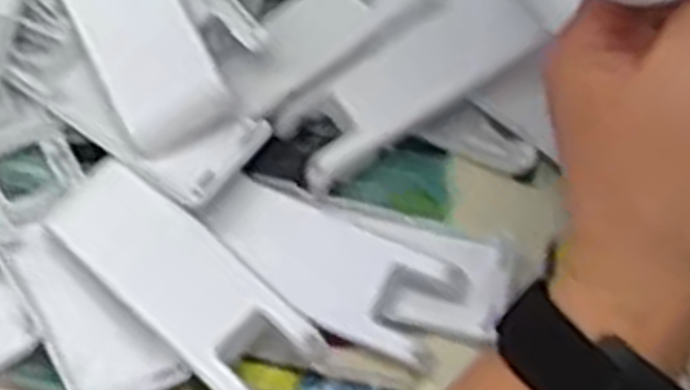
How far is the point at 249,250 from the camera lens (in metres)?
0.457

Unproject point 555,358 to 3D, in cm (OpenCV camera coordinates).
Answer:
(6.3, 4.9, 39.5)

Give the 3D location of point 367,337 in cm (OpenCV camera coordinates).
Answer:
(0.8, 4.9, 44.9)

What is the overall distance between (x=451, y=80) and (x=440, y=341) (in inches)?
3.70

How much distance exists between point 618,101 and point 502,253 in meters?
0.122

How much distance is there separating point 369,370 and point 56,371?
0.107m

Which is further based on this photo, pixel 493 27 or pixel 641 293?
pixel 493 27

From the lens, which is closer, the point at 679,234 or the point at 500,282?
the point at 679,234

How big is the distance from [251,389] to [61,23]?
151 mm

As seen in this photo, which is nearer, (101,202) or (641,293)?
(641,293)

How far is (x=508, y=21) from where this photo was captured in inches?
18.78

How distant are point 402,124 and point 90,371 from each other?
14.0 cm

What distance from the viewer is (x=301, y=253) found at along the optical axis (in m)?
0.455

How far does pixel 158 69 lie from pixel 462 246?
0.410 feet

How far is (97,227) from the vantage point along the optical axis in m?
0.449

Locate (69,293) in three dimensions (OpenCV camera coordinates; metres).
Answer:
(-0.097, 0.035, 0.456)

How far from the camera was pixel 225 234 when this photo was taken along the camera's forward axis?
1.503ft

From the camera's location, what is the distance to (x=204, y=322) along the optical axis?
43.4 cm

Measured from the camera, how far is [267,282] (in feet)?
1.472

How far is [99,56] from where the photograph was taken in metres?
0.459

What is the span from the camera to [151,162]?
45.2cm
